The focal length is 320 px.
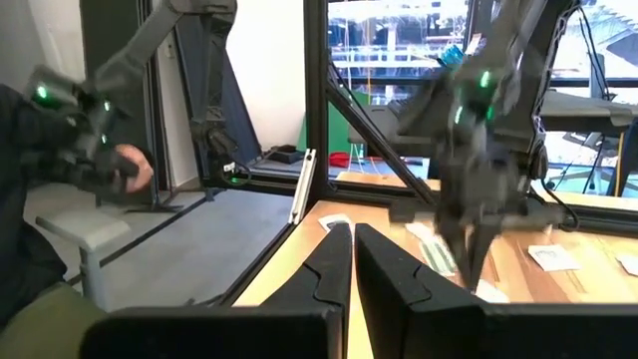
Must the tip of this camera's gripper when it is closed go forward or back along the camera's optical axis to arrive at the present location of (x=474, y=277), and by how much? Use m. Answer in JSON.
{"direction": "forward", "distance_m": 0.247}

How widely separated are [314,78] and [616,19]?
3.459 meters

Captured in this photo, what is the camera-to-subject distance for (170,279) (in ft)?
5.615

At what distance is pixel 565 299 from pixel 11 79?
330.8cm

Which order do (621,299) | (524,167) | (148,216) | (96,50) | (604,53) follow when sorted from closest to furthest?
(621,299) → (524,167) → (96,50) → (148,216) → (604,53)

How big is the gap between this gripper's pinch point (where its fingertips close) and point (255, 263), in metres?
0.386

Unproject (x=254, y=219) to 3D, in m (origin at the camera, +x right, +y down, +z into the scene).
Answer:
(-0.515, 0.292, 2.357)

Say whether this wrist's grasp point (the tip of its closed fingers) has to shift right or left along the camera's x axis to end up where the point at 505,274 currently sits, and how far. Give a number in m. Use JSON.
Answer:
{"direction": "right", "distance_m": 0.235}

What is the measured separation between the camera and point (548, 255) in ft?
1.545

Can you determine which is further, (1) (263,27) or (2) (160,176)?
(1) (263,27)

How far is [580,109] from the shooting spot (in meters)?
0.861

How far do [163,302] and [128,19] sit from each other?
1.662 meters

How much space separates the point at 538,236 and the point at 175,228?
88.04 inches

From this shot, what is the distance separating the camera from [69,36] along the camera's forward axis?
223.5 centimetres

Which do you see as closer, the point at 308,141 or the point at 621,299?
the point at 621,299

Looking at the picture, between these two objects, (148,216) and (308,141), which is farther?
(148,216)

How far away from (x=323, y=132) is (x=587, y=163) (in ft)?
10.064

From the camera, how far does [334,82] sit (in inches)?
23.29

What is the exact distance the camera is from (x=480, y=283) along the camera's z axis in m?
0.421

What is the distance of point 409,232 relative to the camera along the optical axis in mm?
542

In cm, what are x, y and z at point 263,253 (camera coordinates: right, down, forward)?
(-9.3, 11.2, 48.9)

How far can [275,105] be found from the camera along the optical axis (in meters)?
3.456

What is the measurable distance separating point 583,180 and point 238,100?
3245 millimetres

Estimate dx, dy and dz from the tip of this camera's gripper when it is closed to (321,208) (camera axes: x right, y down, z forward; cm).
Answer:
(-1.8, 3.8, 52.1)

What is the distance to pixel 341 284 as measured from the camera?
0.065m

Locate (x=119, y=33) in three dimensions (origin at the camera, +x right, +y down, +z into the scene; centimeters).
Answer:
(-126.8, -90.0, 196.1)

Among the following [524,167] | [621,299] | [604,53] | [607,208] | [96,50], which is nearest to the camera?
[621,299]
